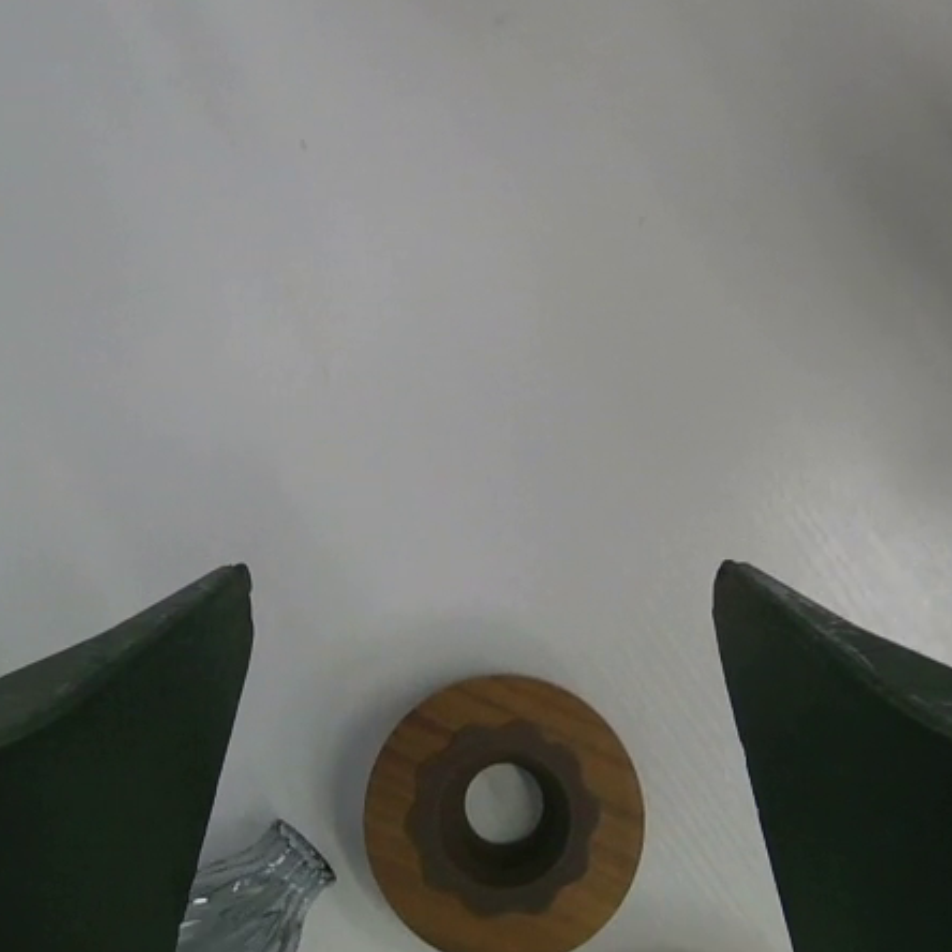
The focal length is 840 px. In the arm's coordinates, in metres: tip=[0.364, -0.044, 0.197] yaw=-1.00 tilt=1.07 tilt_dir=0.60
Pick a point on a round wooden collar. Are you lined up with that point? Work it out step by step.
Round wooden collar: at (515, 903)
Going straight down, the gripper lands at: (509, 613)
Error right in the picture ≈ 0.002 m
Error up in the picture ≈ -0.101 m
Picture right, in the arm's axes = (cos(yaw), sin(yaw)) = (cos(-1.00), sin(-1.00)) = (0.540, -0.841)
Picture up, in the arm's axes = (-sin(yaw), cos(yaw)) = (0.841, 0.540)
Move = error right × picture right + error up × picture up = 0.002 × (0.540, -0.841) + (-0.101) × (0.841, 0.540) = (-0.084, -0.056) m
Goal = tip + move = (0.364, -0.044) + (-0.084, -0.056) = (0.280, -0.100) m
Distance to move = √((-0.084)² + (-0.056)²) = 0.101 m
Lined up (within 0.02 m)? 0.101 ≥ 0.02, so no
